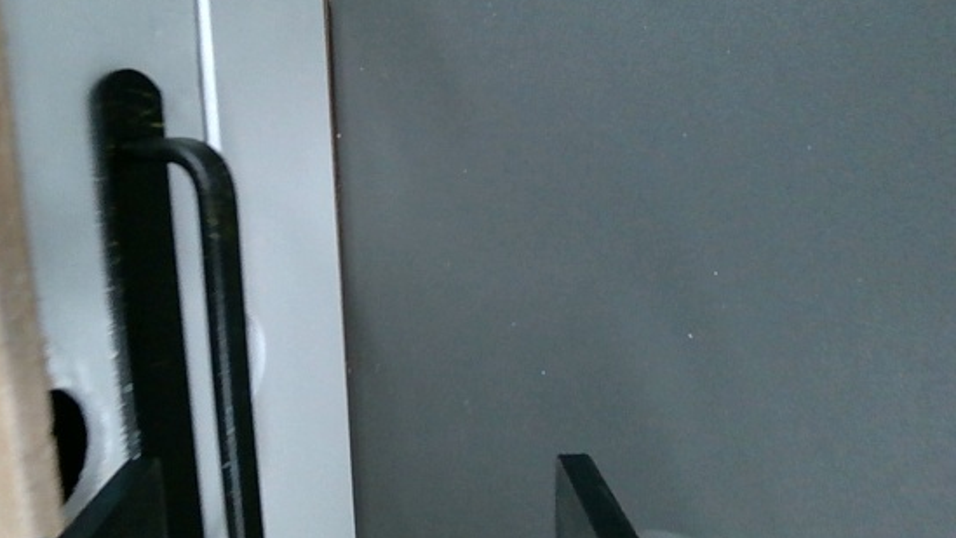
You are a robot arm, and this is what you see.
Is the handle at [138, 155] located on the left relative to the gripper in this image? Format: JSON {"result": true}
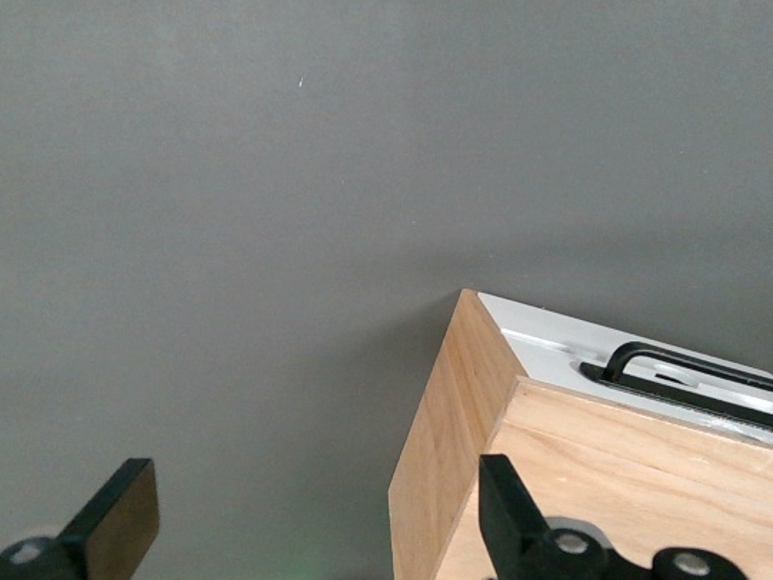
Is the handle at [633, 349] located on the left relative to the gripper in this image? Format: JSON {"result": false}
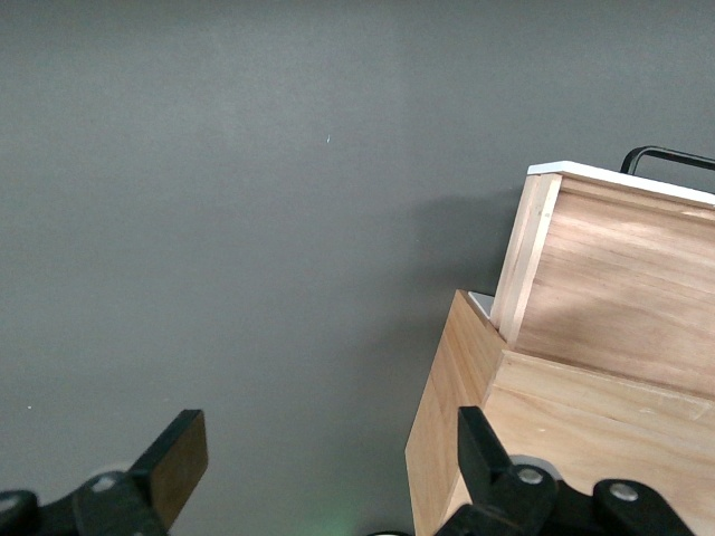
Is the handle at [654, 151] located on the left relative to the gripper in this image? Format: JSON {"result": false}
